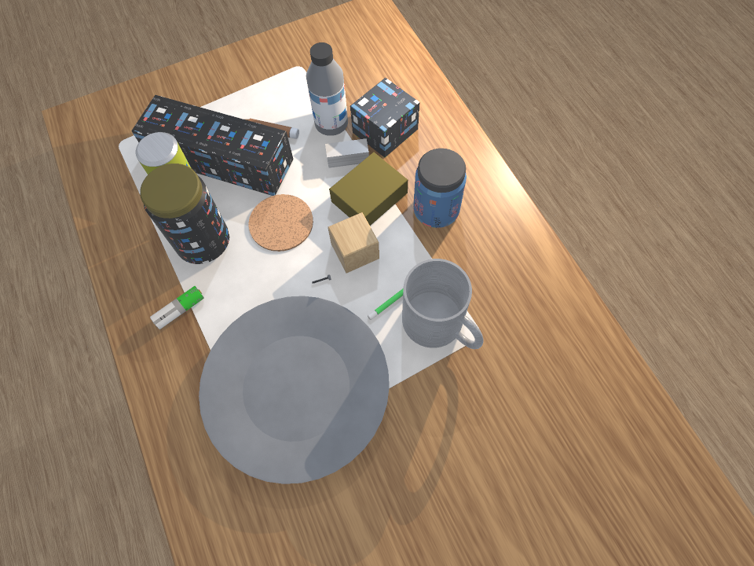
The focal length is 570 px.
Please verify whether the lens is less than 10 inches from the spot at pixel (225, 442). True or false?
Answer:
False
What distance is the box @ (369, 189) from the camera at (inches)? Leave out the unit.
Answer:
31.6
At what distance from the camera does the spot at pixel (604, 488) appear (inches)? Leave out the unit.
Answer:
26.2
The mug @ (438, 300) and the spot at pixel (445, 529): which one is nearer to the camera?
Answer:
spot at pixel (445, 529)
